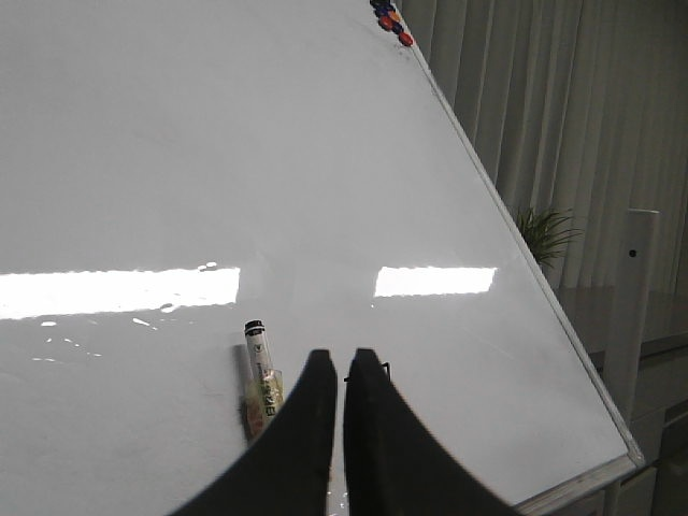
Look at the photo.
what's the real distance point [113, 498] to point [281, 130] roughly 37.6 cm
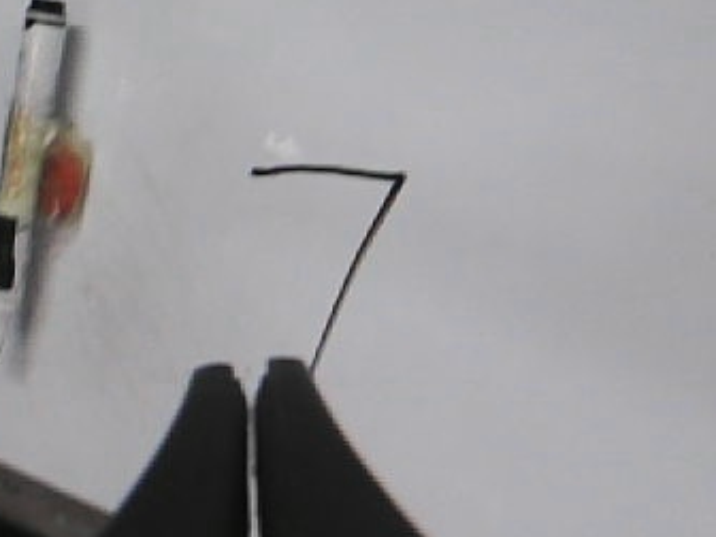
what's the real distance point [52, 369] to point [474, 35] roughly 21.2 cm
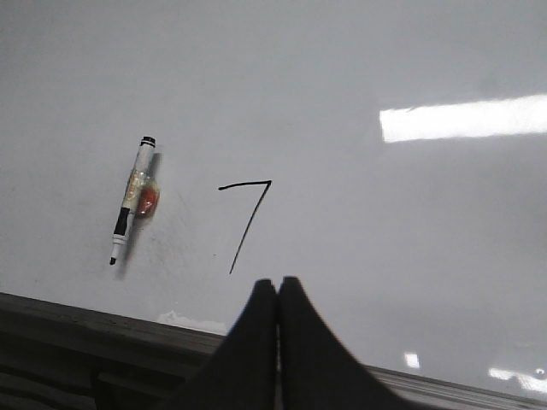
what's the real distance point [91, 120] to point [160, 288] roughly 25.3 cm
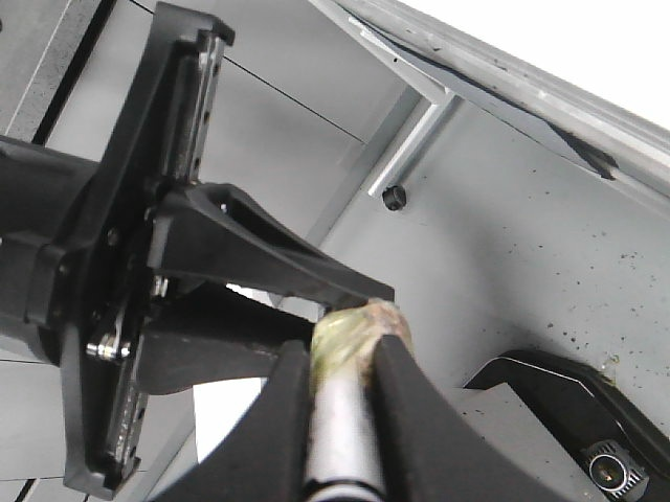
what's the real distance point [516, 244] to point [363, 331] roughly 105.5 cm
